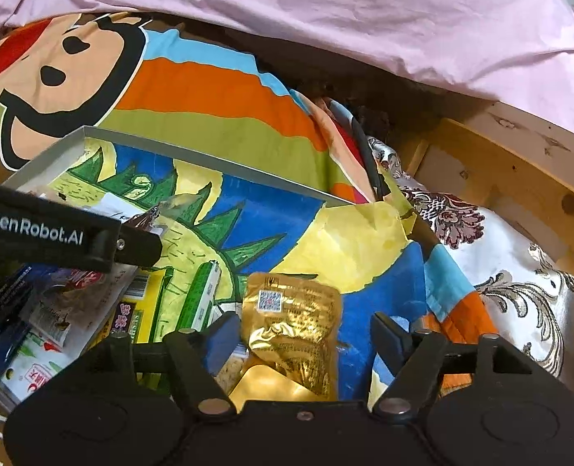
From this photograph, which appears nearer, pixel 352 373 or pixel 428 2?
pixel 352 373

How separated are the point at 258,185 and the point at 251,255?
0.071 meters

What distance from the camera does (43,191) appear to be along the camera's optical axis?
19.2 cm

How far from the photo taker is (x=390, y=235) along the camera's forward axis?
254 mm

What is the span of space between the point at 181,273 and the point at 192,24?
1.340 ft

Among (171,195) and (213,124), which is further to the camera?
(213,124)

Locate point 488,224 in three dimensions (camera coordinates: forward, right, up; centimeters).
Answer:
(25.2, 19.3, 1.0)

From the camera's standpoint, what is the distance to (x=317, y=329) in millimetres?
164

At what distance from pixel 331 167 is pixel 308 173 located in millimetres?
28

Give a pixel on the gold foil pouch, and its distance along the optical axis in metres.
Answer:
(291, 322), 0.163 metres

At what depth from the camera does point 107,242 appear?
9.6cm

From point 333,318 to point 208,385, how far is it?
0.122m

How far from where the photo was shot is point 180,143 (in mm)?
296

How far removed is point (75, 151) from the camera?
261mm

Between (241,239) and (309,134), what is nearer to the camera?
(241,239)

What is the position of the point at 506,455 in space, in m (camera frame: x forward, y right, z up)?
(0.032, 0.037, -0.038)

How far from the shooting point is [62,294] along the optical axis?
0.469 ft

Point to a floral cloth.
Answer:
(528, 289)

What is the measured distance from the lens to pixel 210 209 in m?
0.266
